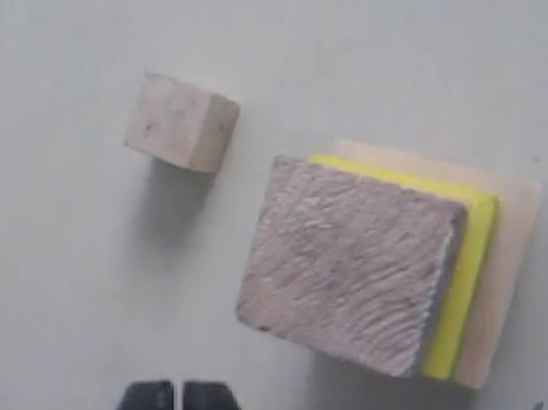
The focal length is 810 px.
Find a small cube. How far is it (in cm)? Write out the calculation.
Pixel: (353, 253)
Edge pixels: (254, 240), (442, 293)
Apparent span = sqrt((442 - 254)**2 + (293 - 240)**2) = 195 px
Physical span ~ 5.0 cm
Depth = focal length * physical span / apparent span = 810 * 5.0 / 195 = 20.8 cm
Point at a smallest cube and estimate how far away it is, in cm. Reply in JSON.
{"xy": [184, 123], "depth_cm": 39.4}
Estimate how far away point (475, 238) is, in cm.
24.8
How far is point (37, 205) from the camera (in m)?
0.47
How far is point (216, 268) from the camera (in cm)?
42.8
